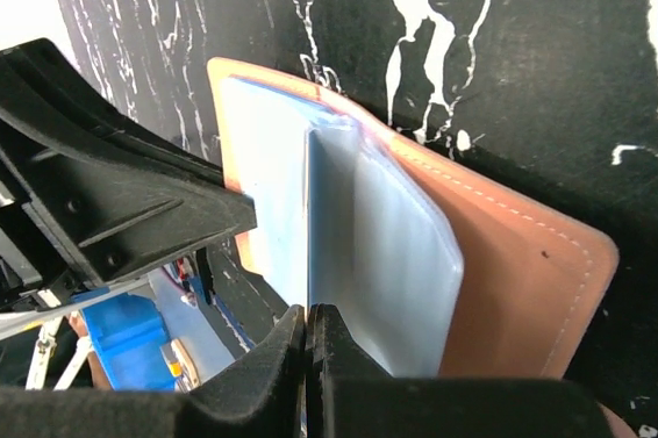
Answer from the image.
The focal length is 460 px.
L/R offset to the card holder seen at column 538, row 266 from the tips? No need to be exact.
Right 5 centimeters.

